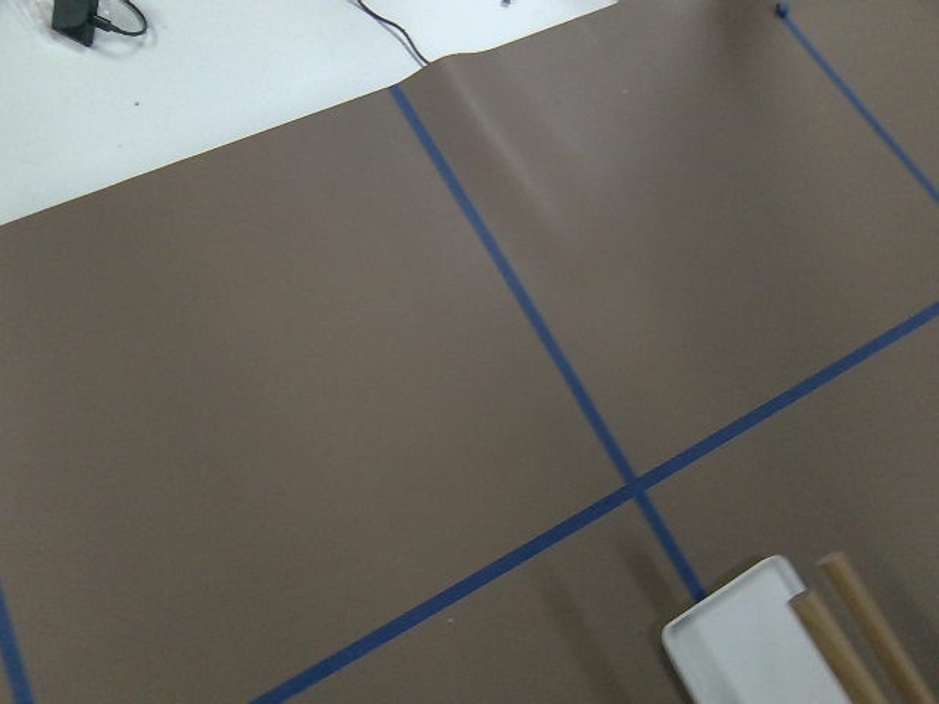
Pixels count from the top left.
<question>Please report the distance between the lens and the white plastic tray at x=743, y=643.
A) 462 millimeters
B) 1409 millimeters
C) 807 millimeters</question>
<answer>A)</answer>
